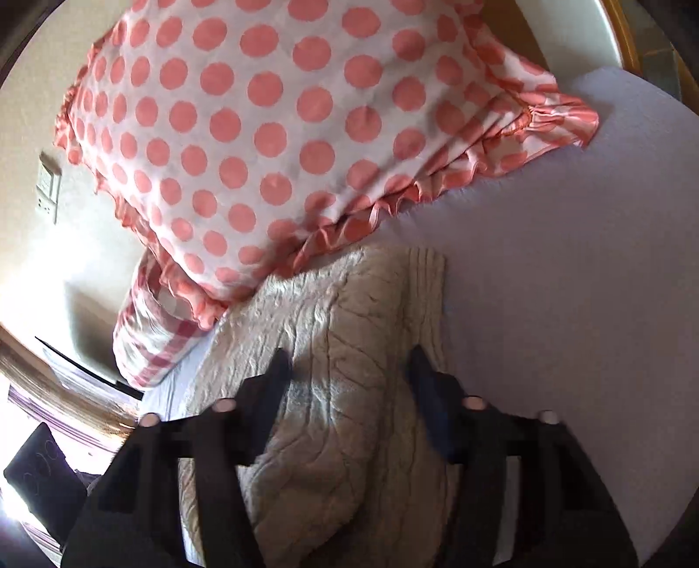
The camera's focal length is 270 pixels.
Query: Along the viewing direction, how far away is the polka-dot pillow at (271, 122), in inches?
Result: 6.9 in
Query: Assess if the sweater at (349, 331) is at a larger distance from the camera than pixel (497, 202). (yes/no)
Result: no
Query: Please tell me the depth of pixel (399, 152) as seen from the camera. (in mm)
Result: 192 mm
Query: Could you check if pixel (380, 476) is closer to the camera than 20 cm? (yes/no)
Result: yes
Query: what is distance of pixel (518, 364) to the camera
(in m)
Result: 0.111 m
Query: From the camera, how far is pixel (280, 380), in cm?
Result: 10.7 cm
